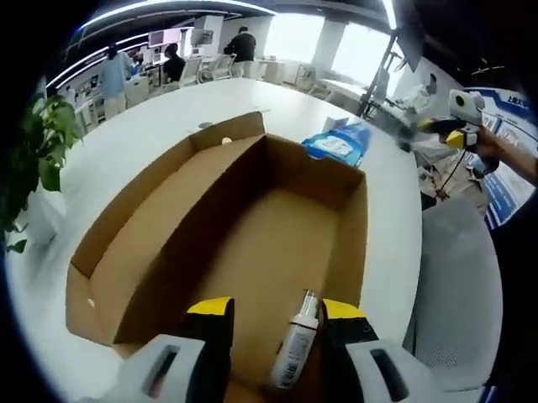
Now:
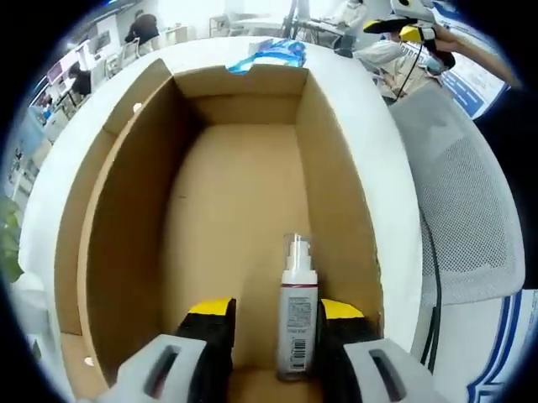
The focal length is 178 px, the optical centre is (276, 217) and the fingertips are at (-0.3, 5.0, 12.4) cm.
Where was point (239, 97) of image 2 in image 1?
[307, 174]
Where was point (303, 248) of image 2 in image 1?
[313, 301]
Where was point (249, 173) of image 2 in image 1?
[294, 238]
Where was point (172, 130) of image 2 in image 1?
[250, 178]
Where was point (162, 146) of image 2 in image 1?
[240, 189]
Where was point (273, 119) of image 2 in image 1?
[326, 201]
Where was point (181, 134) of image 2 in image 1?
[254, 184]
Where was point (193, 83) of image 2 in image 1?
[278, 148]
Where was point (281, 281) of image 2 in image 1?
[291, 320]
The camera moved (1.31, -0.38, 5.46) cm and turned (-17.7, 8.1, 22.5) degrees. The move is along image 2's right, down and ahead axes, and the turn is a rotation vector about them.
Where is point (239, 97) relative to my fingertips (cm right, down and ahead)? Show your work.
Match in image 1: (307, 174)
Lens distortion: too large to triangulate
Depth by eye ~ 16.5 cm
Right of the camera ~ -4.2 cm
Down from the camera ~ -13.6 cm
From the fingertips = (right, down, depth) - fingertips = (-4.2, -13.6, 16.5) - (-0.3, 5.0, 12.4) = (-3.9, -18.6, 4.1) cm
Between the fingers? no
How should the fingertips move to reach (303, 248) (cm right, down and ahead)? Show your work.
Match in image 1: (313, 301)
Lens distortion: too large to triangulate
Depth by eye ~ 13.0 cm
Right of the camera = (x - centre x) * depth / focal length = (303 - 276) * 13.0 / 178 = 2.0 cm
Down from the camera = (y - centre y) * depth / focal length = (248 - 217) * 13.0 / 178 = 2.3 cm
From the fingertips = (right, down, depth) - fingertips = (2.0, 2.3, 13.0) - (-0.3, 5.0, 12.4) = (2.3, -2.7, 0.6) cm
Between the fingers? no
